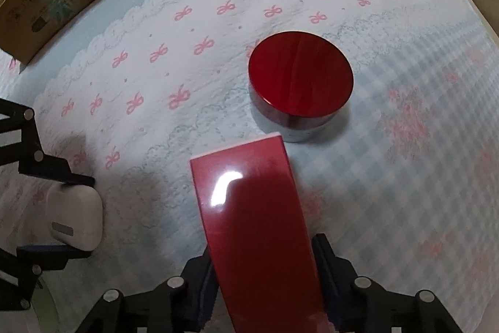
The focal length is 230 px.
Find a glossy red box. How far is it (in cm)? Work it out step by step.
Pixel: (263, 255)
Edges: (213, 265), (310, 240)
Apparent span = √((310 − 213)² + (265 − 240)²) = 100 px
Physical span ≈ 3.9 cm
Depth = focal length × physical span ÷ apparent span = 230 × 3.9 ÷ 100 = 9.0 cm
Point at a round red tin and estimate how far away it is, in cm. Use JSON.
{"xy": [300, 79], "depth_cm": 9.2}
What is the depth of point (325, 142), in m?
0.128
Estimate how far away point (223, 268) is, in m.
0.081
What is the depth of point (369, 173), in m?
0.129
